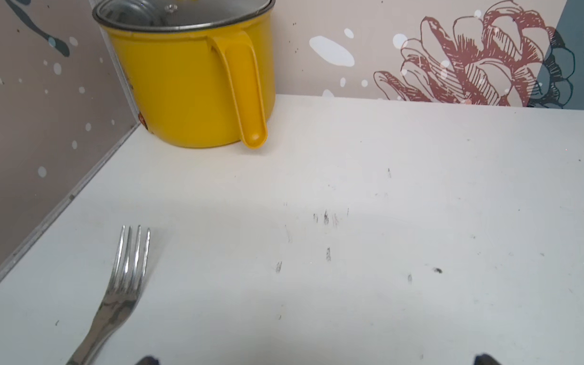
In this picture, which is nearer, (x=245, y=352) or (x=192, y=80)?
(x=245, y=352)

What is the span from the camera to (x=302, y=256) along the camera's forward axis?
0.25 meters

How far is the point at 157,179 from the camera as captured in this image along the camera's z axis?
0.33 metres

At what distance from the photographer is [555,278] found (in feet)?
0.74

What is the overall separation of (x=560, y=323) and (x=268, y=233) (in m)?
0.22

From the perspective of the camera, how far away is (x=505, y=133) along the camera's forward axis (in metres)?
0.36

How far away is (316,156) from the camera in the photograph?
1.131 ft

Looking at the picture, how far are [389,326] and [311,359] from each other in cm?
5.6

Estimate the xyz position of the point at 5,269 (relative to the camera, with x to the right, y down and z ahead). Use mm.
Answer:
(-265, 76, 316)

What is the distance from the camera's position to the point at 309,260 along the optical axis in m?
0.25

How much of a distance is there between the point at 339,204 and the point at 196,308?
0.14 meters

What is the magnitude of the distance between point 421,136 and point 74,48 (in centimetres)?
40.9

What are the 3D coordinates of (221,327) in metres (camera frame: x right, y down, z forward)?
(-0.046, 0.090, 0.214)

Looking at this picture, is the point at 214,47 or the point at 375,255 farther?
the point at 214,47

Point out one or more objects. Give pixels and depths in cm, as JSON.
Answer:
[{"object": "fork", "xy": [122, 284], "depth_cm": 23.7}, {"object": "yellow lidded pot", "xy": [191, 73], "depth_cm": 29.2}]

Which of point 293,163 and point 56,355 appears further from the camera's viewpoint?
point 293,163

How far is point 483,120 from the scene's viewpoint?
0.38m

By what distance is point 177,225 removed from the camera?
28.2 cm
